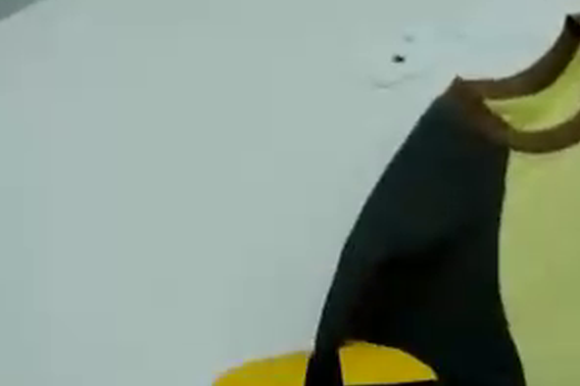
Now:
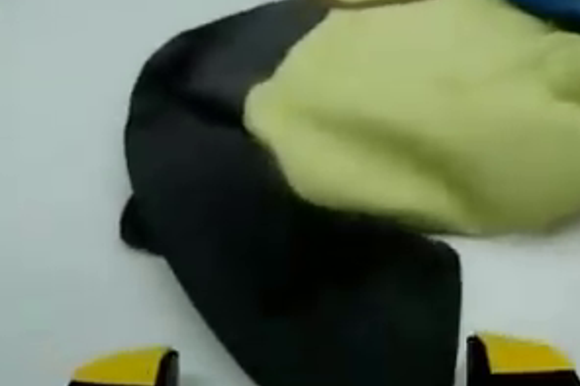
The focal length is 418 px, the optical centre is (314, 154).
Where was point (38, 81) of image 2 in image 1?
[32, 254]
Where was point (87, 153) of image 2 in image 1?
out of view
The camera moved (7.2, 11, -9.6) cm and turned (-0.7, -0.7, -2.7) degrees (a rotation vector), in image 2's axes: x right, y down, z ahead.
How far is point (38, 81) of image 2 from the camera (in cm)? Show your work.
In image 1: (32, 254)
Lens distortion: too large to triangulate
Estimated depth ≈ 29.6 cm
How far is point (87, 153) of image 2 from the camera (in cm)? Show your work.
In image 1: out of view, so can't triangulate
Estimated depth ≈ 22.0 cm
